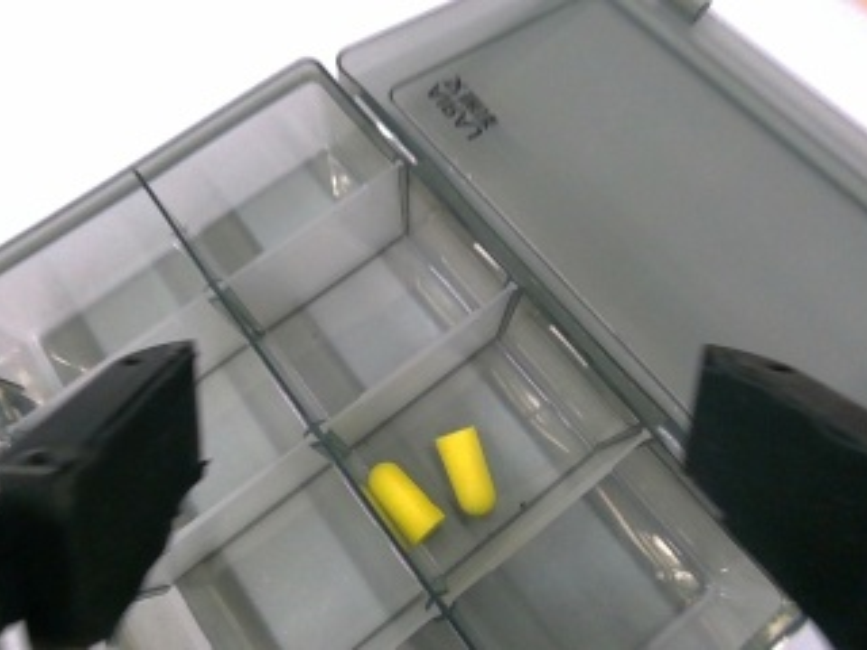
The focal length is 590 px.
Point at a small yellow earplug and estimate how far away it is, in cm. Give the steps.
Pixel: (459, 445)
Opposite edges: (455, 434), (484, 513)
Size in pixels = sqrt((484 - 455)**2 + (513 - 434)**2) = 84 px
Actual size ~ 2.4 cm
Depth = focal length * actual size / size in pixels = 590 * 2.4 / 84 = 16.9 cm
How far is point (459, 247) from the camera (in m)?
0.201
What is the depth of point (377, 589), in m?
0.169
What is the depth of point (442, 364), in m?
0.172
